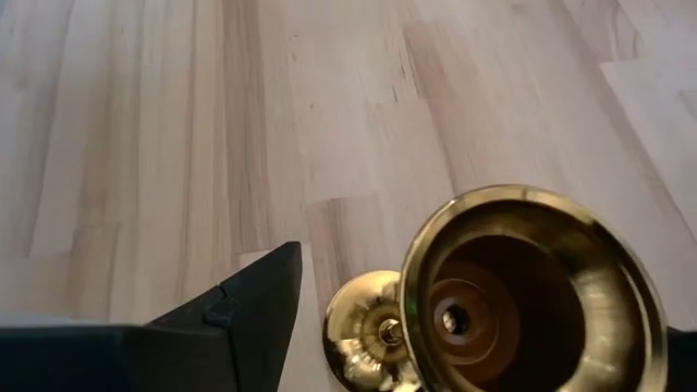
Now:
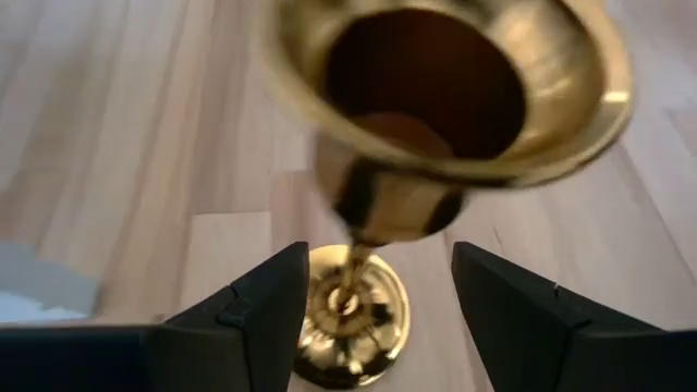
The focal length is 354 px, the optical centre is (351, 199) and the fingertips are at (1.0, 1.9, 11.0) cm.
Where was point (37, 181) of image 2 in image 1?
[92, 239]
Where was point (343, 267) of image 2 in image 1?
[384, 298]
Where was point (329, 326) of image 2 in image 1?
[377, 351]
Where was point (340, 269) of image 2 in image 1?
[381, 299]
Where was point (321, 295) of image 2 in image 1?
[371, 323]
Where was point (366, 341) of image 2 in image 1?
[411, 367]
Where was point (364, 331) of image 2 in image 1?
[409, 358]
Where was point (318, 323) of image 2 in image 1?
[366, 346]
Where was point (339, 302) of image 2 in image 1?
[386, 331]
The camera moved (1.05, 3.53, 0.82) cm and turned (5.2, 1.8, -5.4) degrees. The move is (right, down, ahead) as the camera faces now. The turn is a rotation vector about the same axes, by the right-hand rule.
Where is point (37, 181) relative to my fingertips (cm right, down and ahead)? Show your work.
Same point in image 1: (92, 239)
Lens distortion: small
Without the rotation = (92, 239) rotated by (-5.2, -1.8, 5.4) degrees = (67, 247)
Parallax in y = 247 − 181 = 66 px
Pixels from centre = 247 − 199 = 48 px
Depth = (focal length × move down − pixels from centre × move ahead) ÷ parallax = (354 × 3.53 − 48 × 0.82) ÷ 66 = (1249.62 − 39.36) ÷ 66 = 1210.26 ÷ 66 = 18.3 cm
Right of the camera ≈ -16.5 cm
Down from the camera ≈ -1.0 cm
From the fingertips = (right, down, depth) − fingertips = (-16.5, -1.0, 18.3) − (1.0, 1.9, 11.0) = (-17.5, -2.9, 7.3) cm
Between the fingers? no
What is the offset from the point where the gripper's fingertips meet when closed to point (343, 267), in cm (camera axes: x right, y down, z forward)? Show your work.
Same point in image 1: (384, 298)
Lens distortion: small
Without the rotation = (384, 298) rotated by (-5.2, -1.8, 5.4) degrees = (362, 336)
Parallax in y = 336 − 267 = 69 px
Pixels from centre = 336 − 199 = 137 px
Depth = (focal length × move down − pixels from centre × move ahead) ÷ parallax = (354 × 3.53 − 137 × 0.82) ÷ 69 = (1249.62 − 112.34) ÷ 69 = 1137.28 ÷ 69 = 16.5 cm
Right of the camera = (x − centre x) × depth ÷ focal length = (343 − 351) × 16.5 ÷ 354 = -0.4 cm
Down from the camera = (y − centre y) × depth ÷ focal length = (267 − 199) × 16.5 ÷ 354 = 3.2 cm
From the fingertips = (right, down, depth) − fingertips = (-0.4, 3.2, 16.5) − (1.0, 1.9, 11.0) = (-1.4, 1.3, 5.5) cm
Between the fingers? no
